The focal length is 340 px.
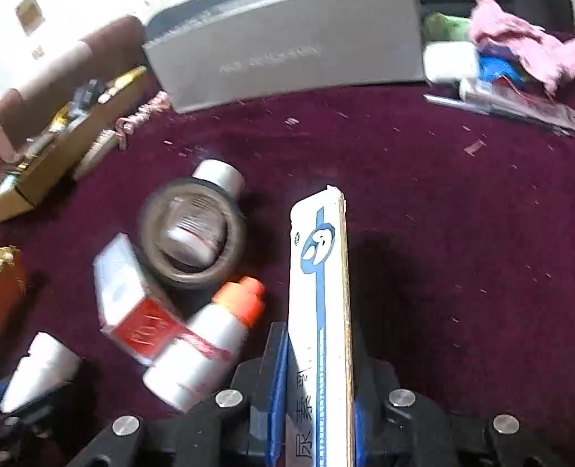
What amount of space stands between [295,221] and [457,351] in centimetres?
8.6

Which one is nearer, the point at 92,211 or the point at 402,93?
the point at 402,93

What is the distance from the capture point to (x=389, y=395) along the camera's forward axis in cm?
7.7

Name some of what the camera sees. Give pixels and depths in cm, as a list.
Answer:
- long white-and-blue carton (319, 340): 9.7 cm

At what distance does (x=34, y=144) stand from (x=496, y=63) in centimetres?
57.9

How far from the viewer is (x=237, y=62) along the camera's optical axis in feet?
1.03

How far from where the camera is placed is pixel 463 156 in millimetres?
201

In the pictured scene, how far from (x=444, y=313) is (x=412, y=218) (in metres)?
0.06

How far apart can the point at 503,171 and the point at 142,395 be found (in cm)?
24.7

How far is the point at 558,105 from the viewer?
0.661 ft

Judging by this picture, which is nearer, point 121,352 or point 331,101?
point 121,352

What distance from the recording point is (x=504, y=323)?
12.3 cm

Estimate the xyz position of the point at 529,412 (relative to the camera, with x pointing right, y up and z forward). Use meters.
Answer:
(0.093, -0.070, 0.094)

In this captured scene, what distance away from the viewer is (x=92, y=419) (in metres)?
0.15

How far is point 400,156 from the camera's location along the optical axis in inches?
8.58

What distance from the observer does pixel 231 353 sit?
5.48 inches

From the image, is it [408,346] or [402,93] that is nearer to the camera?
[408,346]

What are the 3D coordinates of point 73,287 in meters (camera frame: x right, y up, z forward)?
(-0.171, -0.041, 0.230)
